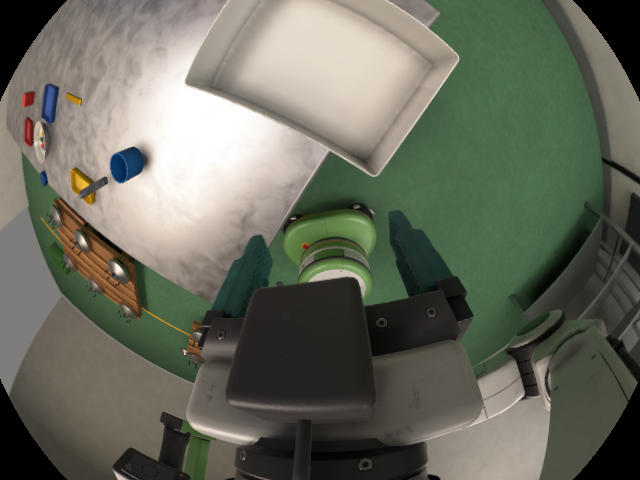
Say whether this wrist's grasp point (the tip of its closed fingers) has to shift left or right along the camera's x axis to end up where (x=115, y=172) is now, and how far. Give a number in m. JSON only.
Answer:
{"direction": "left", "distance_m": 0.473}

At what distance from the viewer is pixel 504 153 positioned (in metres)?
1.038

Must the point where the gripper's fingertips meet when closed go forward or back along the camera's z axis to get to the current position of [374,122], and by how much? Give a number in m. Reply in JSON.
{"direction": "forward", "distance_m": 0.153}

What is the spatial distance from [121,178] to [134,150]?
0.239 feet

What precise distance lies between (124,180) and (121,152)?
0.063m

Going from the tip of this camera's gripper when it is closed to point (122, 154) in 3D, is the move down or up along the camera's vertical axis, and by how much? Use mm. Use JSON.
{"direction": "up", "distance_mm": 177}

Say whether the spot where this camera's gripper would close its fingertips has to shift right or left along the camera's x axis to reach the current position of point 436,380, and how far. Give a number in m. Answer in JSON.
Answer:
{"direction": "right", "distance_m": 0.026}

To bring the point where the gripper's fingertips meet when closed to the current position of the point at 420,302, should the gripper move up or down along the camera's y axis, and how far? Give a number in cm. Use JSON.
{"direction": "down", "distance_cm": 2.4}

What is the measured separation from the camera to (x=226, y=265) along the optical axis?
49.5cm

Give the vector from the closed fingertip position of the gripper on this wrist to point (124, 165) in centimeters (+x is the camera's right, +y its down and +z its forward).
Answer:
(-47.4, -17.7, 16.7)

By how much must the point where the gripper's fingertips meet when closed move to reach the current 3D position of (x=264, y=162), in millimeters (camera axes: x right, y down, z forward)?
(-106, -140, 198)

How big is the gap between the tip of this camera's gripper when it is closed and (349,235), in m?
1.007

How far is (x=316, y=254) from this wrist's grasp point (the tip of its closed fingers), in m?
0.889

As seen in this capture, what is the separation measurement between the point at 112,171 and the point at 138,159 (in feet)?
0.253

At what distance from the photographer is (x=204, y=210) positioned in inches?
16.11

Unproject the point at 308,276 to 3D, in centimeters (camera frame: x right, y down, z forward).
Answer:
(-5.5, 17.6, 100.1)

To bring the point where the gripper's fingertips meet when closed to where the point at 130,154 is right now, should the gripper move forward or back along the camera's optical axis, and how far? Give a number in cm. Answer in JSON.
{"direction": "forward", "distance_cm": 13.5}

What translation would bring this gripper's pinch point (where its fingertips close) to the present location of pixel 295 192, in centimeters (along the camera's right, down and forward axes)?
(-5.2, -8.8, 23.2)

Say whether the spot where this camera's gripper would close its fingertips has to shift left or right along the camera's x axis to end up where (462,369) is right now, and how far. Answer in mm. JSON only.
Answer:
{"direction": "right", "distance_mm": 35}

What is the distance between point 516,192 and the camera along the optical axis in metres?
1.194
